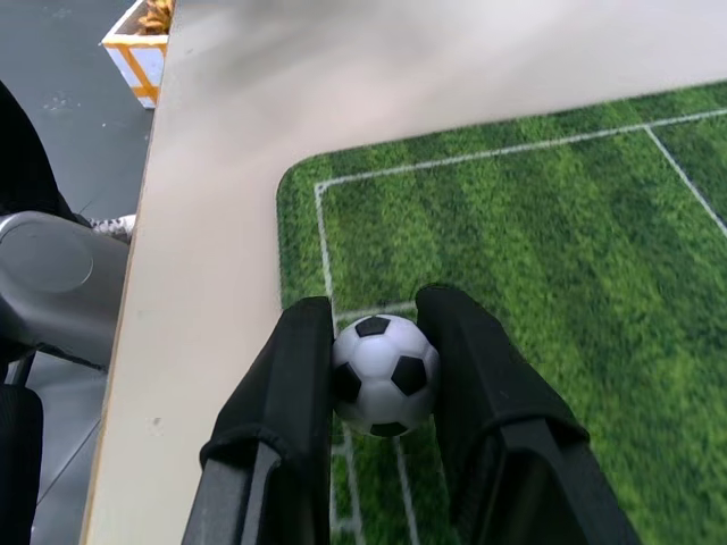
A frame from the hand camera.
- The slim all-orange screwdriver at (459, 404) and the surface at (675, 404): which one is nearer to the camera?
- I can't spot any slim all-orange screwdriver.
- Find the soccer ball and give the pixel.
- (384, 358)
